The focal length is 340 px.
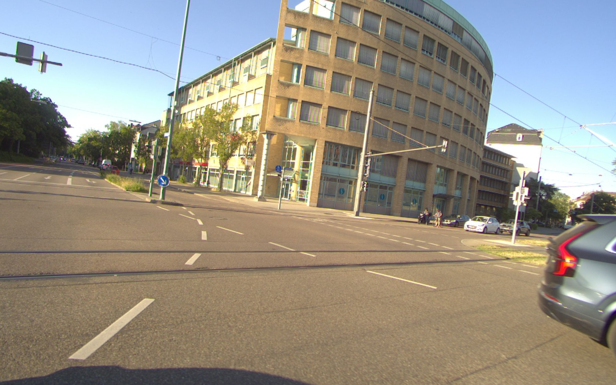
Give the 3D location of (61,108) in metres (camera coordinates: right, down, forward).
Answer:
(-52.67, -17.41, 72.08)

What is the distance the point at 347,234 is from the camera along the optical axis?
14600mm

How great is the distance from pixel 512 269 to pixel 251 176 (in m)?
42.4

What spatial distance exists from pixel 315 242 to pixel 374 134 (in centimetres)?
2904

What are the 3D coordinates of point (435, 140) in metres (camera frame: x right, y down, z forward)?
(15.94, -6.32, 42.78)

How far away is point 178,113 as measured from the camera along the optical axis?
7500 cm

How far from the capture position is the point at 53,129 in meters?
68.2

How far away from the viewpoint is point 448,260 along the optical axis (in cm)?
1094

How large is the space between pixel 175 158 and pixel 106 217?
55603 mm

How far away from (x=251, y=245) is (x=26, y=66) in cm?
1492

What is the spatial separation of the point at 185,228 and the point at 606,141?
21.3 metres

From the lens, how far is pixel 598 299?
3.80m

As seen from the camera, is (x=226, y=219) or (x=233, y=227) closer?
(x=233, y=227)

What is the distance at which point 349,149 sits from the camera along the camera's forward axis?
37.3 m

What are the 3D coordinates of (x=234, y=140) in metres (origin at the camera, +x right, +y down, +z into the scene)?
(-9.46, -6.43, 43.46)

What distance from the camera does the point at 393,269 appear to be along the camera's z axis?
8.24 metres

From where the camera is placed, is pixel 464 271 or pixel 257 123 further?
pixel 257 123

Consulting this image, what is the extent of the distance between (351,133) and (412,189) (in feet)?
37.4

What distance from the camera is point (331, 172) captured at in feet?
121

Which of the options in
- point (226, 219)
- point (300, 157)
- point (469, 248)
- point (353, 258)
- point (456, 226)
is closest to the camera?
point (353, 258)

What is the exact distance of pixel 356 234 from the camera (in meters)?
15.5

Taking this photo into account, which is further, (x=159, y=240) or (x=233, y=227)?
(x=233, y=227)

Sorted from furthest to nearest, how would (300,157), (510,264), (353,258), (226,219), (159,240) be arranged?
(300,157), (226,219), (510,264), (353,258), (159,240)
